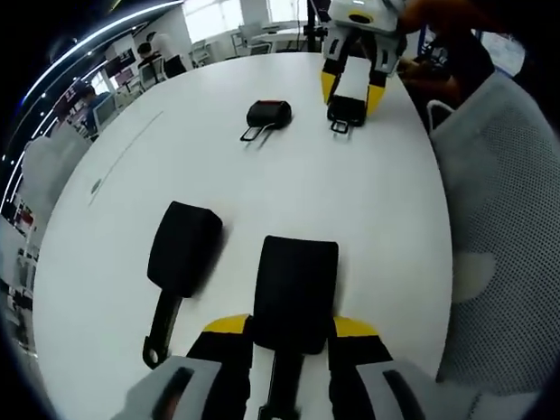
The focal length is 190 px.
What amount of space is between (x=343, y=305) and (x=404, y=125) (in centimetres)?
25.2

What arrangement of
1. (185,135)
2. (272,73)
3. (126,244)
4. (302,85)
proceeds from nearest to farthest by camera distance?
(126,244)
(185,135)
(302,85)
(272,73)

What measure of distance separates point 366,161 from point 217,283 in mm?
184

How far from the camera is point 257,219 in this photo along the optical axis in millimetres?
165

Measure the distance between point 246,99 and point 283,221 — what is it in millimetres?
247

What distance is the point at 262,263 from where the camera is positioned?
11.1cm

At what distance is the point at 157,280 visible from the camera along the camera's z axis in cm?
12.3

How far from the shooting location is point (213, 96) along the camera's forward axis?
32.7 centimetres

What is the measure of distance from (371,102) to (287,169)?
146 millimetres

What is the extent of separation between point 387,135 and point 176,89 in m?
0.570

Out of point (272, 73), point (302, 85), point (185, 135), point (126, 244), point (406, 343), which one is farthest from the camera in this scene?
point (272, 73)

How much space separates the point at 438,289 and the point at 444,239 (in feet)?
0.160

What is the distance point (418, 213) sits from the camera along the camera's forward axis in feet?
0.479

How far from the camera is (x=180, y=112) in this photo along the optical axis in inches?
12.55

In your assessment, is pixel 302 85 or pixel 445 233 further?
pixel 302 85

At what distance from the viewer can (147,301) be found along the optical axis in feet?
0.447

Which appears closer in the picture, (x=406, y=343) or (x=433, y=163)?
(x=406, y=343)

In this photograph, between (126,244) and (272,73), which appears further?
(272,73)

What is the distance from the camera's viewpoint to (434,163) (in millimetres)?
175

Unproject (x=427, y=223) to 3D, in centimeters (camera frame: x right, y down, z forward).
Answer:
(13.7, 1.0, 13.9)

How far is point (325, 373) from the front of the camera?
0.311 ft

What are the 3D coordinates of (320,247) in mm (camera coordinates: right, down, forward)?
(23, 22, 109)

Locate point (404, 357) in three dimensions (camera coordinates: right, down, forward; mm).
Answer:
(92, 108, 88)
